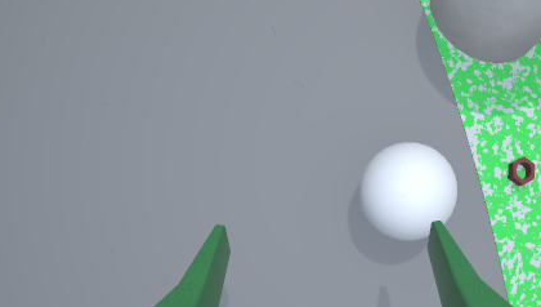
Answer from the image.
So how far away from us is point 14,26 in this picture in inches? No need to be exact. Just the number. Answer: 10
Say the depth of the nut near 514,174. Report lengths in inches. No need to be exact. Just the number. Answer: 7
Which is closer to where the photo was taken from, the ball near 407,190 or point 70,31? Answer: ball near 407,190
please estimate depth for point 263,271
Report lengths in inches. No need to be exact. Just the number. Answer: 7
